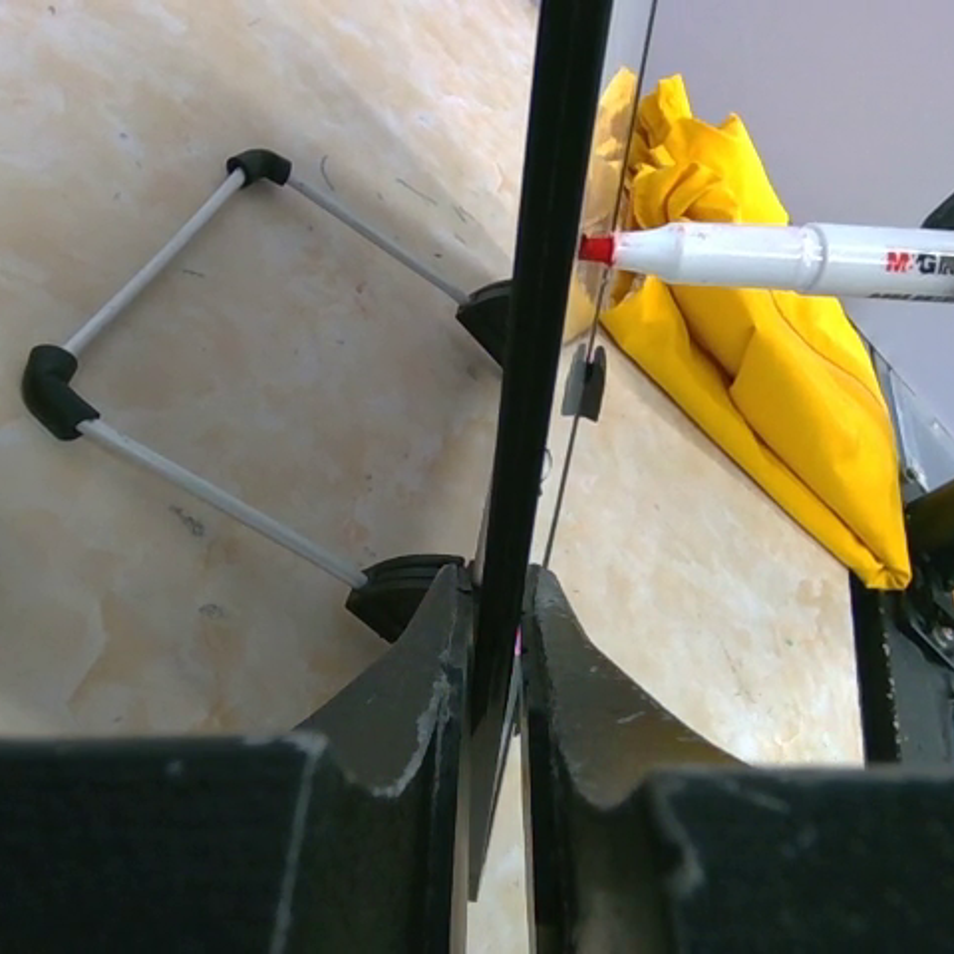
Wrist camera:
fingertips to the yellow cloth located at 754,356 under 20 cm? nope
Find the depth of the marker located at 819,259. (in cm) 11.8
The marker located at 819,259 on the left side of the tool? nope
